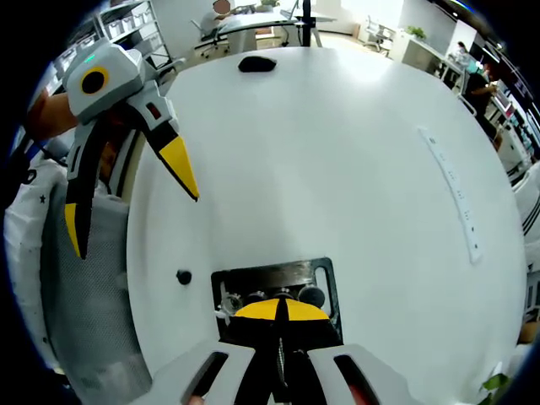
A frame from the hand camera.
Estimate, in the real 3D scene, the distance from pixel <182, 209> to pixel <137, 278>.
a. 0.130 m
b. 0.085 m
a. 0.130 m
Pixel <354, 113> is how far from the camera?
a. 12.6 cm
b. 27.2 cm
b. 27.2 cm
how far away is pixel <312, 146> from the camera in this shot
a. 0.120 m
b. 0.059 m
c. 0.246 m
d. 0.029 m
c. 0.246 m
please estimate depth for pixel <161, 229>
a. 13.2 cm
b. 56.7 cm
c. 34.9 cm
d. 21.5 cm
d. 21.5 cm
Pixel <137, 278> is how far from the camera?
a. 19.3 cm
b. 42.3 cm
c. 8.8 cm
a. 19.3 cm
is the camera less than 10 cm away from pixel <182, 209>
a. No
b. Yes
a. No
